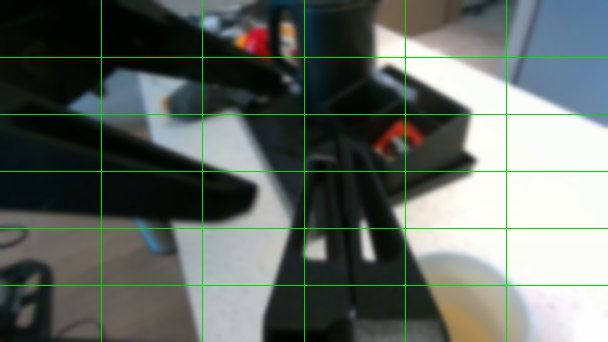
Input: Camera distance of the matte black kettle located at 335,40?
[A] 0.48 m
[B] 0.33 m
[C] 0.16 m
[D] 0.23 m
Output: [A] 0.48 m
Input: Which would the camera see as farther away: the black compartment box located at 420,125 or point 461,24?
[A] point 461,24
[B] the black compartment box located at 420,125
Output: [A] point 461,24
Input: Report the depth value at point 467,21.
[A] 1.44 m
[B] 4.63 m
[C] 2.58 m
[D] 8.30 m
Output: [C] 2.58 m
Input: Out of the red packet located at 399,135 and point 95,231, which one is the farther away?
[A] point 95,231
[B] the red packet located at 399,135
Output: [A] point 95,231
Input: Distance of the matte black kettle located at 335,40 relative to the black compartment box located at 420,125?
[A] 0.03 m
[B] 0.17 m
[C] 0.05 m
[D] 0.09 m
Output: [B] 0.17 m
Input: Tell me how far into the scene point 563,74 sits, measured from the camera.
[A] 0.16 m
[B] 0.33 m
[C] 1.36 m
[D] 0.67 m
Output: [C] 1.36 m
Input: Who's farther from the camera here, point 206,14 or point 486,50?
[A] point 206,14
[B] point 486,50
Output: [B] point 486,50
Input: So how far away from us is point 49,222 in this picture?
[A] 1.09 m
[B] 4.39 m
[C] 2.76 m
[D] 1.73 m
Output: [D] 1.73 m
